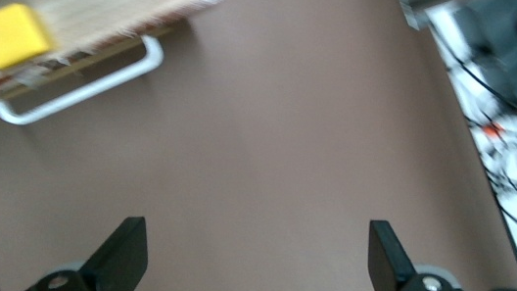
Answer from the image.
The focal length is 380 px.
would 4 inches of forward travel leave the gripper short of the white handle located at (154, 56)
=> yep
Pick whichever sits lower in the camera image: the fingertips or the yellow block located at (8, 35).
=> the fingertips
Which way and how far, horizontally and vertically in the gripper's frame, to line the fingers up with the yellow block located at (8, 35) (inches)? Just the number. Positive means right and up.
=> [-9.6, 3.5]
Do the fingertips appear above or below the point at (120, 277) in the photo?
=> above
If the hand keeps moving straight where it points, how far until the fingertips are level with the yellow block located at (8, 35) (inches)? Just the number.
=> 7.8
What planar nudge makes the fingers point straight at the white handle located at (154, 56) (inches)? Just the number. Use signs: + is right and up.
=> [-5.0, 2.7]
